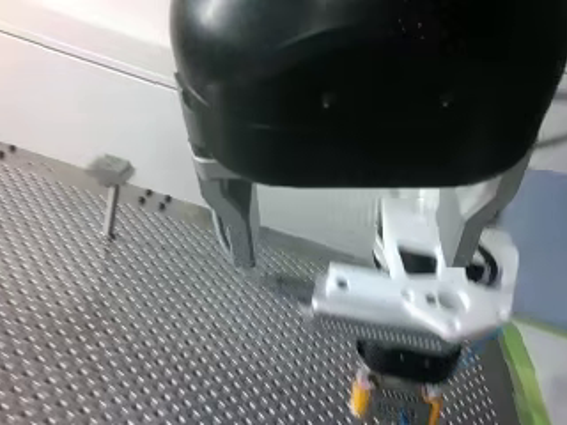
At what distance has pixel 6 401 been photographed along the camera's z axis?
0.462 meters

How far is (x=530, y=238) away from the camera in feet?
3.542

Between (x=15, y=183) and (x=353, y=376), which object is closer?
(x=353, y=376)

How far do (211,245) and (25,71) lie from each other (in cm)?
75.0

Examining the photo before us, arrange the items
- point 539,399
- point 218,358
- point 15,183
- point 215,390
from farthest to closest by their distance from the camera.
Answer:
1. point 15,183
2. point 539,399
3. point 218,358
4. point 215,390

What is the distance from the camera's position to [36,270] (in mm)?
616

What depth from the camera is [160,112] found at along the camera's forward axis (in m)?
1.234

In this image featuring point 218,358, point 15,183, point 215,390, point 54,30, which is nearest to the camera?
point 215,390

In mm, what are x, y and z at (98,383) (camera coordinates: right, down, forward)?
(-171, 158, 504)

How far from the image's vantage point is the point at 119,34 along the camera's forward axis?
46.58 inches

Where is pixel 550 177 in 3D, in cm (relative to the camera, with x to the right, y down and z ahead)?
(60.0, -7.8, 119.0)

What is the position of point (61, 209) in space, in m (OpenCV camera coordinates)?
(-0.296, -0.003, 0.738)

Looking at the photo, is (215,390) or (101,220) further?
(101,220)

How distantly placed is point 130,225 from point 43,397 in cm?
31.0

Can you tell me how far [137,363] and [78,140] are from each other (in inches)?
34.54

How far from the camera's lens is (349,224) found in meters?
1.259

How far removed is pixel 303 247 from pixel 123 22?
0.674m

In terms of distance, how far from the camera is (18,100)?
4.155 ft

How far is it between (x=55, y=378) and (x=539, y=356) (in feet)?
2.096

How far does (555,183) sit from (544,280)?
30.7 cm

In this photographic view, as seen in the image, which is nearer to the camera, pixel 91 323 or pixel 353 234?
pixel 91 323

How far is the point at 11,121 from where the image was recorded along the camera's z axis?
1290 millimetres

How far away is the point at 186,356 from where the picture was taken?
565 mm
